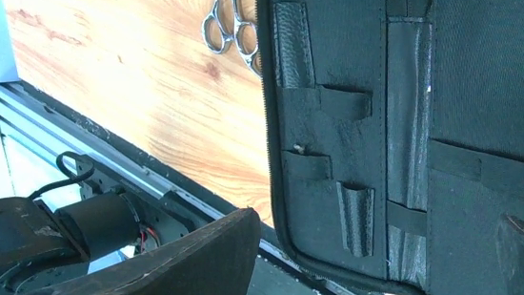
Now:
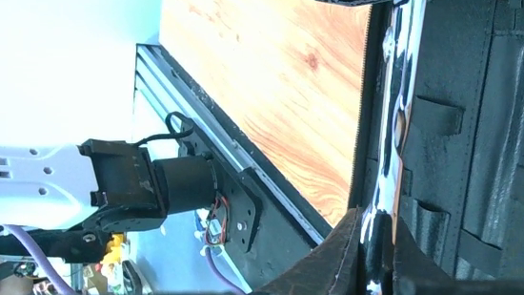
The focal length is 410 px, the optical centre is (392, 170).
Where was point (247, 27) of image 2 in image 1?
[127, 46]
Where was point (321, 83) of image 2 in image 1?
[228, 91]
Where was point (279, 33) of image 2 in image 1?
[167, 47]
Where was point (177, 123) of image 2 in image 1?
[71, 164]
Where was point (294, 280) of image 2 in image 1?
on the gripper
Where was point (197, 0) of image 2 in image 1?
[56, 24]
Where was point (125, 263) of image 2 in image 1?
out of view
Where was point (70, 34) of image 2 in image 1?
out of view
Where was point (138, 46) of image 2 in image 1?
out of view
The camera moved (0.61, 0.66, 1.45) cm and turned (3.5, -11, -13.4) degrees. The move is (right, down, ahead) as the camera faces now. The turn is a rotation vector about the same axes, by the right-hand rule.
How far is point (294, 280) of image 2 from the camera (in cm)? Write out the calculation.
Match in image 1: it moves with the camera, so can't triangulate
Depth by eye ≈ 8.3 cm
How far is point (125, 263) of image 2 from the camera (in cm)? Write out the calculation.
Match in image 1: out of view, so can't triangulate
Depth by eye ≈ 75.2 cm
